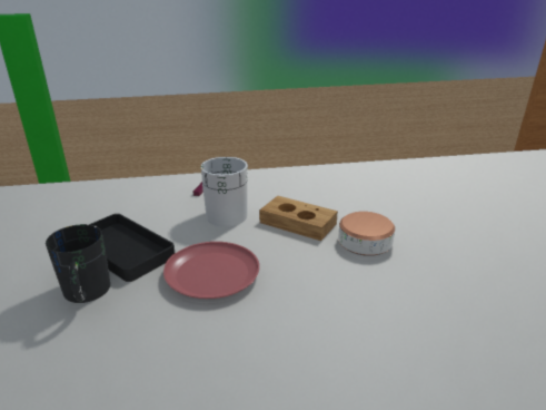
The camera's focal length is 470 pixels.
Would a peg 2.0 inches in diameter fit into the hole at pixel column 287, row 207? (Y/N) N.
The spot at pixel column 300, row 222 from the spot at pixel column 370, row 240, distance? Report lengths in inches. 4.7
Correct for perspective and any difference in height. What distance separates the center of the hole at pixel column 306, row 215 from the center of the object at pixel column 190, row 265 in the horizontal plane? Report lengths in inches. 7.6
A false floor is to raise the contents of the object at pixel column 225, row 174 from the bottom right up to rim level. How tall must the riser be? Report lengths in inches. 3.7
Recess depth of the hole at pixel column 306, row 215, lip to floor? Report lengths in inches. 0.6
